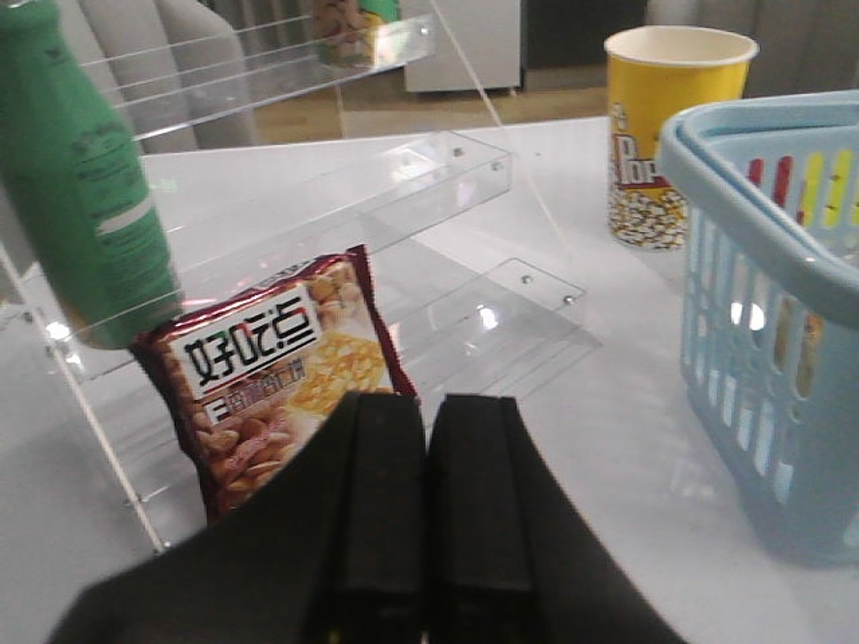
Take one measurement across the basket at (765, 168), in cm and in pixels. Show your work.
Actual size: about 24.9 cm
Edges: (758, 99), (758, 526)
Apparent size = 526 - 99 = 427 px
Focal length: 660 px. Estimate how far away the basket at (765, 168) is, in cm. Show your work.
Depth = focal length * actual size / apparent size = 660 * 24.9 / 427 = 38.5 cm
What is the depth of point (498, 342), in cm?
52.3
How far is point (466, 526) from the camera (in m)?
0.080
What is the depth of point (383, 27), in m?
0.475
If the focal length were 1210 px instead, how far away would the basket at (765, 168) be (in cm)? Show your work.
Depth = focal length * actual size / apparent size = 1210 * 24.9 / 427 = 70.6 cm
